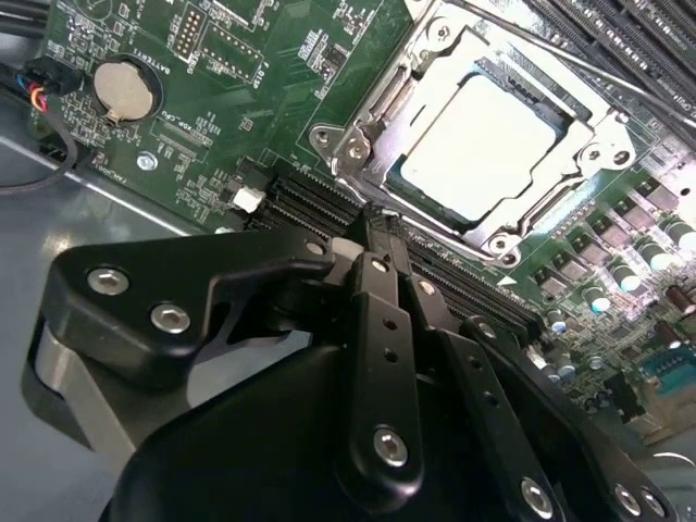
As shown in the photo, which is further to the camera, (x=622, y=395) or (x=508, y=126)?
(x=622, y=395)

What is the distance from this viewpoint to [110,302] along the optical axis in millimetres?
68

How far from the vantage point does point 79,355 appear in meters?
0.069

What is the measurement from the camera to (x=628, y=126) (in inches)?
5.84

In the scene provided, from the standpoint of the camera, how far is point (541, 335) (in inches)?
7.61

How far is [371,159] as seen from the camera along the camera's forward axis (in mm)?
154

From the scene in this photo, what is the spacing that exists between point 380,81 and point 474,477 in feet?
0.390

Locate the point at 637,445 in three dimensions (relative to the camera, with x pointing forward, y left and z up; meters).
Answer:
(0.210, -0.144, -0.092)

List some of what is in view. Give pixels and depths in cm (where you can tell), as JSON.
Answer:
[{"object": "green motherboard", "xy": [262, 88], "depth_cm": 14.9}, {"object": "thin wire lever", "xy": [566, 57]}]

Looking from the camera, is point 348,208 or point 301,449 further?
point 348,208

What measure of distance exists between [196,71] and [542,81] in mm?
116

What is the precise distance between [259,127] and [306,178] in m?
0.025

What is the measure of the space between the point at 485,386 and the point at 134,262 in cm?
7.1

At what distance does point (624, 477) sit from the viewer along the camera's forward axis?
0.268ft

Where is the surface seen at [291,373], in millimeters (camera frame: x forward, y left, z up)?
(77, 10, -20)

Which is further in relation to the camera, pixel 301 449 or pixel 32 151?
pixel 32 151

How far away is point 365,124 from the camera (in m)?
0.150

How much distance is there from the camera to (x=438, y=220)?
170 millimetres
